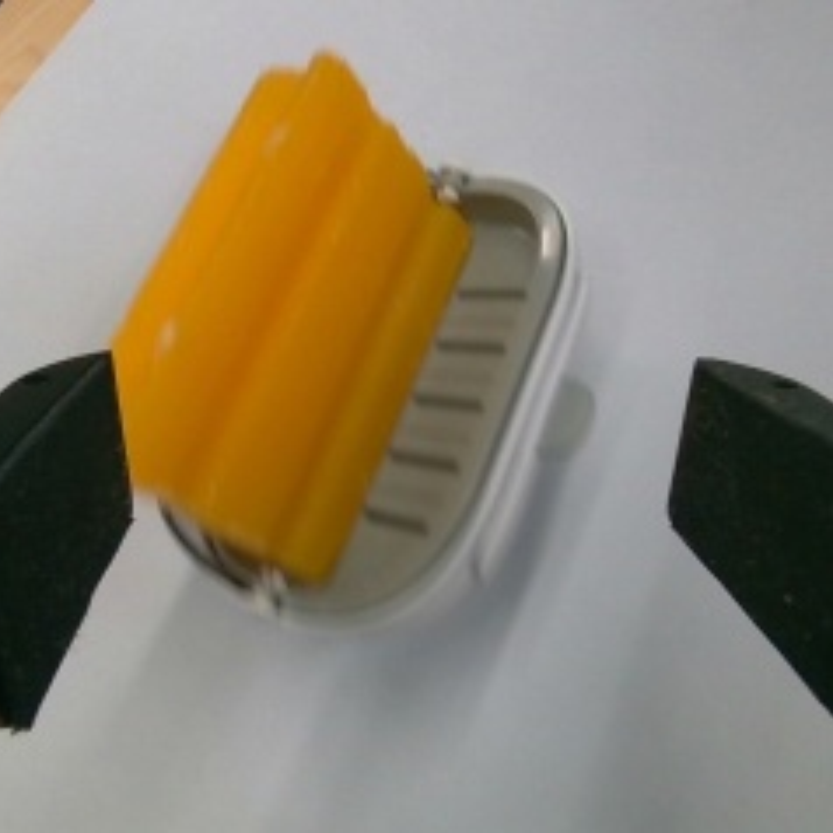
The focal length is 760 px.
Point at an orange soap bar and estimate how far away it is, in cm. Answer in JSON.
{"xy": [274, 337], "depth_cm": 18.5}
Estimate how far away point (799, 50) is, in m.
0.27
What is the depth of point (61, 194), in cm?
28.3
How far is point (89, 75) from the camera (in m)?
0.30
